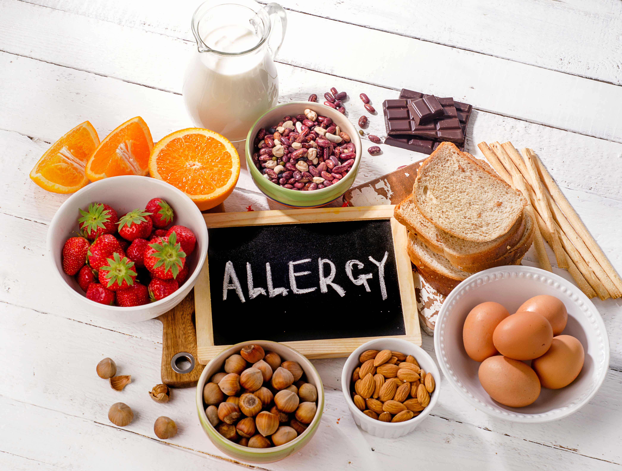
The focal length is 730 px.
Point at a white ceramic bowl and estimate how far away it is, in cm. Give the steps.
Pixel: (511, 299)
Endpoints: (440, 309), (606, 373)
Span in the image = sqrt((606 - 440)^2 + (373 - 309)^2) = 178 px
True span ≈ 16.4 cm
Depth = focal length * true span / span in the image = 730 * 16.4 / 178 = 67.3 cm
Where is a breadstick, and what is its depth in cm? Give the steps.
Pixel: (524, 191)
Endpoints: (484, 142), (552, 270)
Span in the image = sqrt((552 - 484)^2 + (270 - 142)^2) = 145 px
True span ≈ 15.4 cm
Depth = focal length * true span / span in the image = 730 * 15.4 / 145 = 77.5 cm
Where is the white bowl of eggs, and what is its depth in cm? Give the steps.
Pixel: (521, 343)
Endpoints: (439, 312), (604, 376)
Span in the image = sqrt((604 - 439)^2 + (376 - 312)^2) = 177 px
True span ≈ 16.0 cm
Depth = focal length * true span / span in the image = 730 * 16.0 / 177 = 66.0 cm
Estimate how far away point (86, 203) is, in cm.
68.6
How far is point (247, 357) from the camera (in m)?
0.656
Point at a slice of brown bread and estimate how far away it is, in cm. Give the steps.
Pixel: (454, 243)
Endpoints: (395, 217), (509, 250)
Span in the image = sqrt((509 - 395)^2 + (250 - 217)^2) = 119 px
True span ≈ 11.7 cm
Depth = focal length * true span / span in the image = 730 * 11.7 / 119 = 71.8 cm
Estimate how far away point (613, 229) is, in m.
0.777
